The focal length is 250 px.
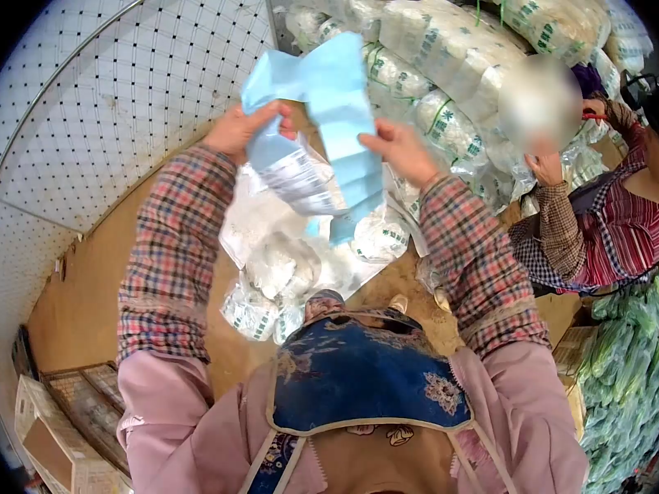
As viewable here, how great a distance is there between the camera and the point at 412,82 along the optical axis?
593mm

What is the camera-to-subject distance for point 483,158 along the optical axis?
0.548 metres

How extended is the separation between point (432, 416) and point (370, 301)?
104.0cm

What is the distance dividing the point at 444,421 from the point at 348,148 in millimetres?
337

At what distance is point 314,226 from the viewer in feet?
4.053

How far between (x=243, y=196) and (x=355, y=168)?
98.7 cm

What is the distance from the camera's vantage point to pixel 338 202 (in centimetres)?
41.8

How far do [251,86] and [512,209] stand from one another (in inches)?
64.31

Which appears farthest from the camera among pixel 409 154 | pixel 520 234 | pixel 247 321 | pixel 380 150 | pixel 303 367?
pixel 247 321

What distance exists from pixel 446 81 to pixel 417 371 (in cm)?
65.6

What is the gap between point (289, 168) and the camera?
337 millimetres

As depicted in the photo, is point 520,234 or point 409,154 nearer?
point 409,154

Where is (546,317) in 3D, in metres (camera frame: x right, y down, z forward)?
(1.453, 0.446, 1.182)

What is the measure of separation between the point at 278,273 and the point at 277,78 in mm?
915

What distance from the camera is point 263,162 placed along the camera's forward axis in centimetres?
31.5

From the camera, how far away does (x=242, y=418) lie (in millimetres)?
177

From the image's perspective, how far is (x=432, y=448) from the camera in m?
0.150

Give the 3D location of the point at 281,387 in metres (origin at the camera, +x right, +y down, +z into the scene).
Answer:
(-0.047, 0.133, 0.213)

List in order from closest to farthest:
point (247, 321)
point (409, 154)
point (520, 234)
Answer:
point (409, 154) < point (520, 234) < point (247, 321)

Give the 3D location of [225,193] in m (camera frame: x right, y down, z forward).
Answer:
(-0.115, -0.061, 0.260)

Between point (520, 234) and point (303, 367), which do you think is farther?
point (520, 234)

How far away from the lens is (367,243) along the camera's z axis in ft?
3.860
